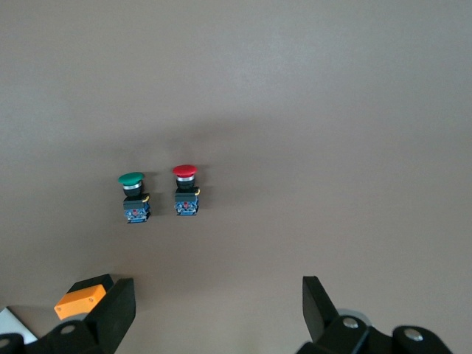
Operator: Tell me which is closer to the gripper's fingertips, the red button located at column 184, row 171 or the orange box located at column 79, row 302.
Robot: The red button.
Operator: Work out the camera-relative left/right, up/down and forward/back move that takes the red button located at column 184, row 171 to the spot where the green-capped button located at column 131, row 178 is. No need to be exact.
Robot: 85 mm left, then 12 mm down, then 5 mm forward.
